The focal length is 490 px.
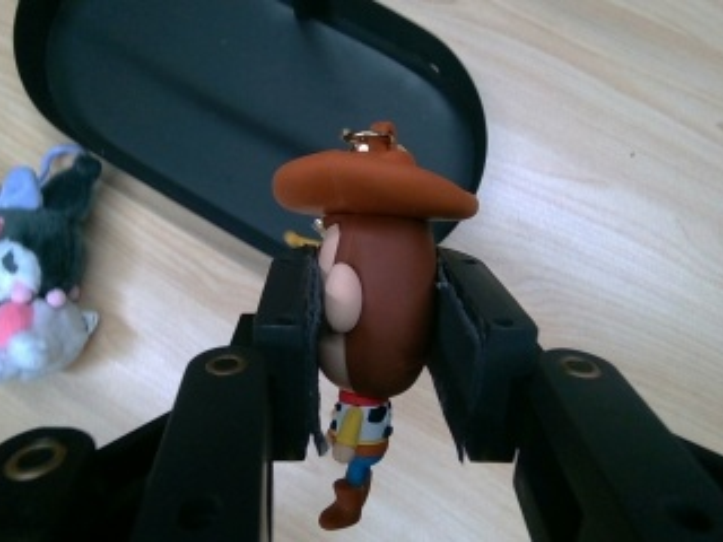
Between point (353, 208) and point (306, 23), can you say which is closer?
point (353, 208)

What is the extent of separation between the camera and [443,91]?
0.298 m

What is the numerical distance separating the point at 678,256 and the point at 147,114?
0.329m

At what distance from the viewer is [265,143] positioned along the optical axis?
0.298m

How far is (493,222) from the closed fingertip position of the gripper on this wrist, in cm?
19.9

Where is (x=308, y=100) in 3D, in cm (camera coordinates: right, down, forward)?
(-3.3, -10.5, 30.0)

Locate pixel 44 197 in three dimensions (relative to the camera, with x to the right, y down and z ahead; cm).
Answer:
(-17.9, -4.2, 26.6)

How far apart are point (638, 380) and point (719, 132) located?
0.500ft

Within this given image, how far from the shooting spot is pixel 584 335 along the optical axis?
288mm

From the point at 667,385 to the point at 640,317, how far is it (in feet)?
0.132

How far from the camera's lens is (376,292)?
90 millimetres

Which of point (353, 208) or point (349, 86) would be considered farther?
point (349, 86)

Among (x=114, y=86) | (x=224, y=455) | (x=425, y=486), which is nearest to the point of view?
(x=224, y=455)

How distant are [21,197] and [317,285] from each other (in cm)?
24.5

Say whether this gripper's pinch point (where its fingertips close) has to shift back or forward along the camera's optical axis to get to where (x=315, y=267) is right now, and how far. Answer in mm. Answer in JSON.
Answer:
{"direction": "back", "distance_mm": 18}

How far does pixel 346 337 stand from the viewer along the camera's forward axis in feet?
0.299

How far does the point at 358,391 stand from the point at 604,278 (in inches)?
9.56

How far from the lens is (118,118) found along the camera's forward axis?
302 millimetres

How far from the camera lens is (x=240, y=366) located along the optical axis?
71mm

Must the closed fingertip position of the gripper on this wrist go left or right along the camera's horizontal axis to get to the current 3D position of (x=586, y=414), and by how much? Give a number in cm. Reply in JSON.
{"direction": "right", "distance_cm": 2.6}

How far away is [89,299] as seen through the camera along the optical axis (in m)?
0.295

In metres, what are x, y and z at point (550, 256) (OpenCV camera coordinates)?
(0.109, -0.009, 0.292)

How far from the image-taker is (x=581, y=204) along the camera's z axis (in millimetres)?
294

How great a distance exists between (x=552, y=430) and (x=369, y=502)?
9.64 inches

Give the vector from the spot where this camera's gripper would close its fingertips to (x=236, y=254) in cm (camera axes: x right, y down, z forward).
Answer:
(-7.9, -1.7, 18.3)

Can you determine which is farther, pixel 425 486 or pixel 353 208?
pixel 425 486

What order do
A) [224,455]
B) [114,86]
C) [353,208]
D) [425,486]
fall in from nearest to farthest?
1. [224,455]
2. [353,208]
3. [425,486]
4. [114,86]
